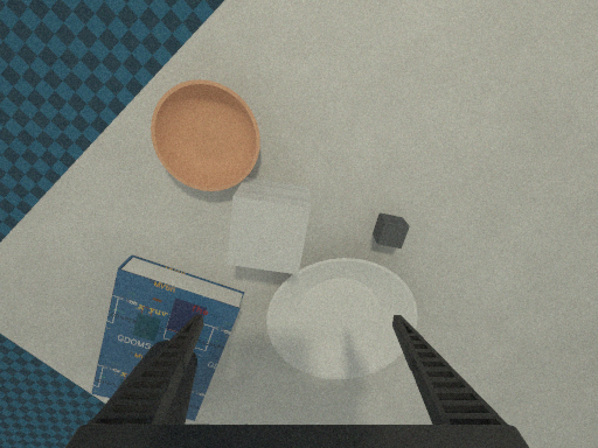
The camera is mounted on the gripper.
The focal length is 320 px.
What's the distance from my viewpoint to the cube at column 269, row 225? 10.0 in.
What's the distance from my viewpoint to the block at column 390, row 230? 11.6 in.
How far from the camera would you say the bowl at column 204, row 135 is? 11.1 in.
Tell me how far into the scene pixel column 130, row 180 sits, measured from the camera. 11.8 in.
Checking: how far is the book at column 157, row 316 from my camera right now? 12.9 in.
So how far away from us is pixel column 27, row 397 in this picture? 67.0 in.
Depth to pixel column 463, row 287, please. 13.6 in.
